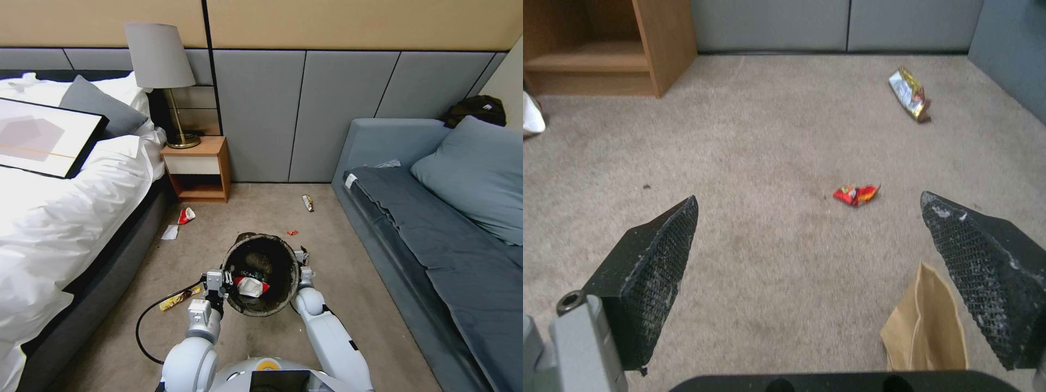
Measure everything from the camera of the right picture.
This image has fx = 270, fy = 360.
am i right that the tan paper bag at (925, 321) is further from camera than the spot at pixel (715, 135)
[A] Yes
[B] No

[B]

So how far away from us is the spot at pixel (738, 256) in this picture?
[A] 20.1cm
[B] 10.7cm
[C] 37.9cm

[C]

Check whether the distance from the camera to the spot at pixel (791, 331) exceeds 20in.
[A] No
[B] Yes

[A]

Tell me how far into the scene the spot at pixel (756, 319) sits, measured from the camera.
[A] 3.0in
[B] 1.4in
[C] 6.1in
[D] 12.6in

[D]

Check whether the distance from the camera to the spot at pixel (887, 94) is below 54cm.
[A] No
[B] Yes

[A]

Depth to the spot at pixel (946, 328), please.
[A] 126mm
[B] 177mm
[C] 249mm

[C]

